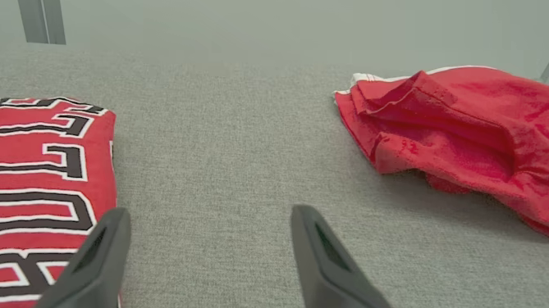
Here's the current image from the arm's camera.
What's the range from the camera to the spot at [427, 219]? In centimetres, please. Approximately 26.6cm.
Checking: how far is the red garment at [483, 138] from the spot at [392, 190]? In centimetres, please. 5.9cm or so.
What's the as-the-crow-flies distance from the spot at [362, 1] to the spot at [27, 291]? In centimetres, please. It comes to 76.4cm.
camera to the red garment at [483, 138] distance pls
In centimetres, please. The camera is 26.9cm from the red garment at [483, 138].
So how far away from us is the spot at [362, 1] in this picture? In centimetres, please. Maybe 78.2cm.
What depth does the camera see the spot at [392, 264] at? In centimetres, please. Somewhere near 22.9cm.
